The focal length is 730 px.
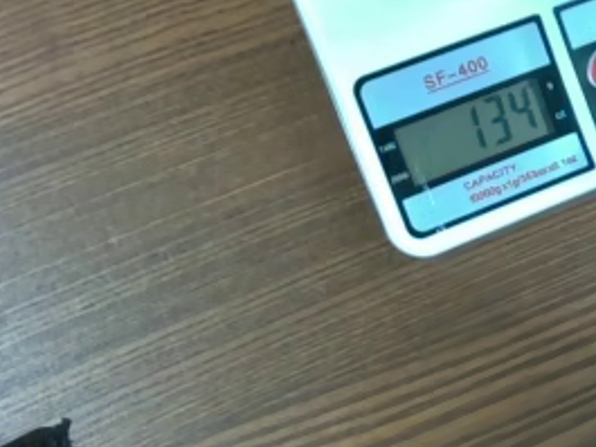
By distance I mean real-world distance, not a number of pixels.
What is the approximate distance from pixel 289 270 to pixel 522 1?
4.71 inches

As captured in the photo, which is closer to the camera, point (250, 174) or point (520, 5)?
point (520, 5)

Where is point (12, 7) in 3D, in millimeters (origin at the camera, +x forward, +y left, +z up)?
(265, 94, 73)

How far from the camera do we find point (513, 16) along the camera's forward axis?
0.233 m

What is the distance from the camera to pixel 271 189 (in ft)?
0.835

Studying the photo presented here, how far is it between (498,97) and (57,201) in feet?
0.489

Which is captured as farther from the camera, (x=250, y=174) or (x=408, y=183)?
(x=250, y=174)

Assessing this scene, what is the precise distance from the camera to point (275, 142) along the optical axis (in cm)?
25.6

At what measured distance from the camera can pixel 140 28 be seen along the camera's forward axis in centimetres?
26.2

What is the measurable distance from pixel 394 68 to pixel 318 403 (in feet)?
0.372

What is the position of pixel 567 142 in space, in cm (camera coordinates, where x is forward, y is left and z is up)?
(23.4, -9.0, 2.7)

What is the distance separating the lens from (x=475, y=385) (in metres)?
0.244

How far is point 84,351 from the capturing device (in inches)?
9.96

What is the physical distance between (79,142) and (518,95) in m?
0.147

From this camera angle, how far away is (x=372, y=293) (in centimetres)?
24.9

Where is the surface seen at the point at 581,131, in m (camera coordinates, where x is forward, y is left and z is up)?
(0.234, -0.095, 0.031)

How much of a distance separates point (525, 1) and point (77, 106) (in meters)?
0.154

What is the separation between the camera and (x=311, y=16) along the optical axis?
0.238 meters

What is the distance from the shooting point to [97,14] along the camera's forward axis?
264 mm

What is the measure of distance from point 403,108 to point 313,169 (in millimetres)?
39
